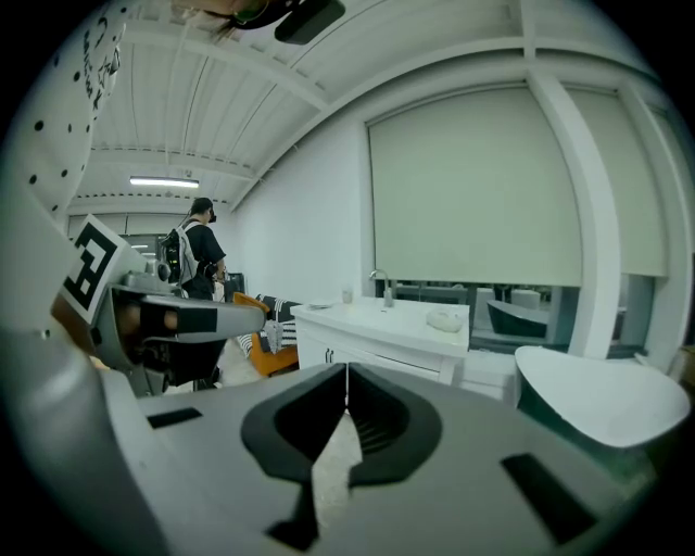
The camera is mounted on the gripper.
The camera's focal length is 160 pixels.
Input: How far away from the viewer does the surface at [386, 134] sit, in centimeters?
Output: 122.2
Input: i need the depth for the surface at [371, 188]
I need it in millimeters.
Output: 1383
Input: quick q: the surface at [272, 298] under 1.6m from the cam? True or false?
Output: false
